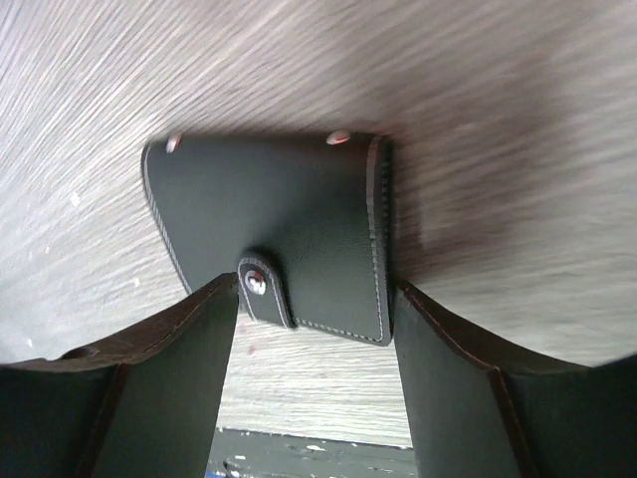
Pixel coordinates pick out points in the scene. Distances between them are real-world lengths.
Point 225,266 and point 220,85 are 7.5 centimetres apart.
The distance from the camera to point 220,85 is 14.4 centimetres.
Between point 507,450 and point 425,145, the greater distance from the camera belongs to point 425,145.
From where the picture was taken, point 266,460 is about 28.1 centimetres away.
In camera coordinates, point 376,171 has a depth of 11.7 centimetres.
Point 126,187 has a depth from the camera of 20.1 centimetres.
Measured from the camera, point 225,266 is 17.2 centimetres away.
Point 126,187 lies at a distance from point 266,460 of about 21.3 centimetres.
